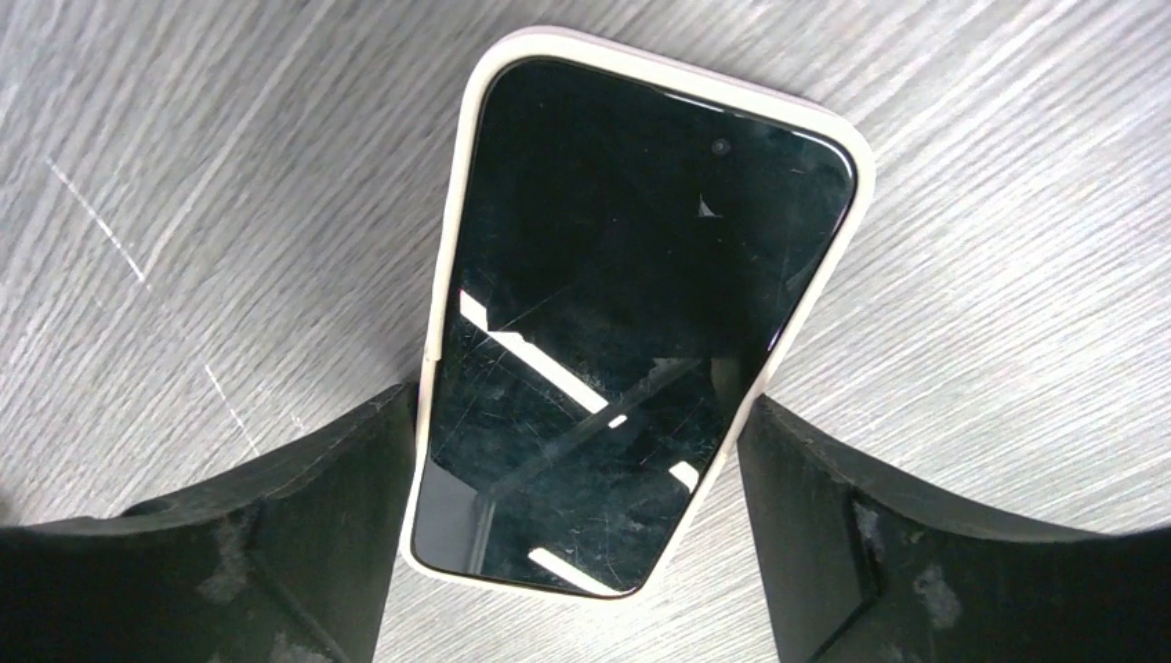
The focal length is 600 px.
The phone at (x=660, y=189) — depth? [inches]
4.5 in
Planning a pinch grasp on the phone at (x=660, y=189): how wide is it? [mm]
81 mm
